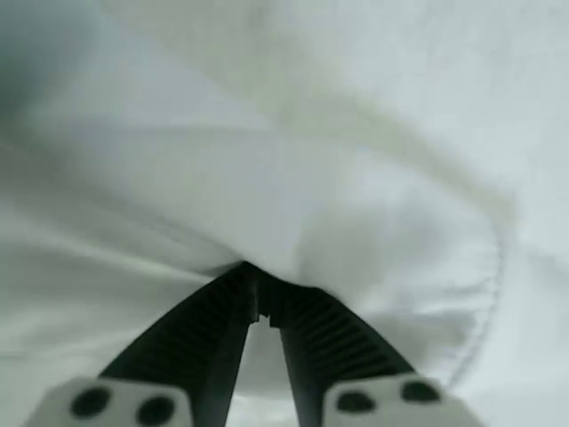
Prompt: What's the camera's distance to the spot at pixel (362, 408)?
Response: 0.088m.

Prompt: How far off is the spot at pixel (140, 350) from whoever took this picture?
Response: 0.106m.

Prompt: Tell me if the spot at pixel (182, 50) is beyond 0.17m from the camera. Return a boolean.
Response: False

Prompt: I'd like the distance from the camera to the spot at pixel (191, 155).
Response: 0.118m.

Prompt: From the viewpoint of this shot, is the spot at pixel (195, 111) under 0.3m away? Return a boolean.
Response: True

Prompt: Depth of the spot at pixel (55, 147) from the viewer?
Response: 0.117m.

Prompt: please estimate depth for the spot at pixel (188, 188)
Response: 0.122m.

